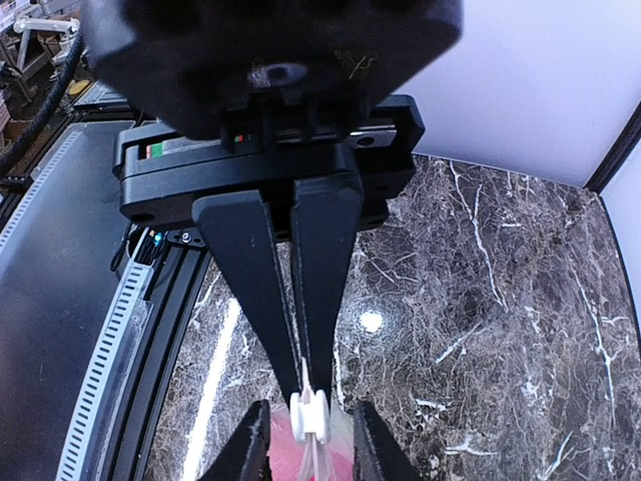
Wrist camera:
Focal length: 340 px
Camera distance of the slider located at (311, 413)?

8.9 cm

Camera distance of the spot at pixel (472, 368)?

38.1 cm

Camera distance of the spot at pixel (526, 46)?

40.9 cm

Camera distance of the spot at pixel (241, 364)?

39.5 cm

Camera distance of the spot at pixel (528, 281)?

44.4 cm

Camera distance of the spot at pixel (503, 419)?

34.1 cm

